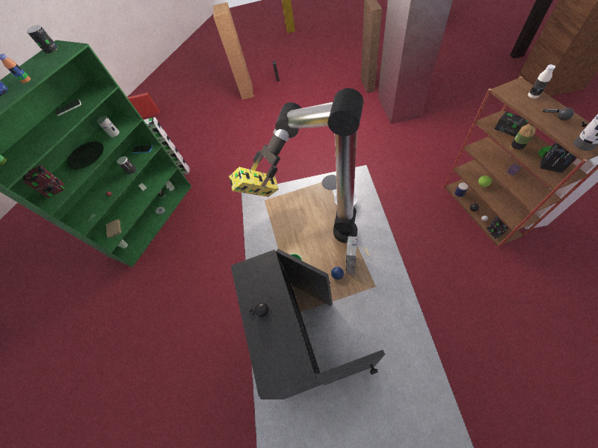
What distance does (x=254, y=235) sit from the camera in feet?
4.89

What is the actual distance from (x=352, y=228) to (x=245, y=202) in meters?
0.64

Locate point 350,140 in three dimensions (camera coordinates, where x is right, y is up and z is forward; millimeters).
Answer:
(157, 252, 875)

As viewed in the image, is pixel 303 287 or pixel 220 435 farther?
pixel 220 435

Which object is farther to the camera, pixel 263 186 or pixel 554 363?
pixel 554 363

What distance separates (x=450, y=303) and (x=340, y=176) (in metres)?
1.27

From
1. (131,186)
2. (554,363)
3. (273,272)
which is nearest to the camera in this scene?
(273,272)

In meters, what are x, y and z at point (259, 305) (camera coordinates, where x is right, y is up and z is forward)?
(-0.120, -0.251, 0.888)

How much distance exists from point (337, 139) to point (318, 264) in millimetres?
653

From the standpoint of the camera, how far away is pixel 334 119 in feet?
2.61

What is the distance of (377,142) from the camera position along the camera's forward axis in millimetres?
2547

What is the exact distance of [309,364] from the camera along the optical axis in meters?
0.82

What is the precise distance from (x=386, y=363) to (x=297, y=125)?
950mm

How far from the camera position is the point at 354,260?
118.3 cm

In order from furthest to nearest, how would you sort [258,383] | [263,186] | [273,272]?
[263,186], [273,272], [258,383]

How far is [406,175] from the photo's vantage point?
2.32m

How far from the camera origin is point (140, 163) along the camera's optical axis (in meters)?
2.09

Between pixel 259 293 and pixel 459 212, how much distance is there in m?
1.74

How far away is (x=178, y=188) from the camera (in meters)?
2.59

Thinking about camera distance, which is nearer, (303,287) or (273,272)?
(273,272)

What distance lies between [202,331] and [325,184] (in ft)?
4.09

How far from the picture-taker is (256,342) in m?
0.88

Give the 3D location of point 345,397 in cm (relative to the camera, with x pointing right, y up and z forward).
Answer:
(17.3, -64.3, 107.2)
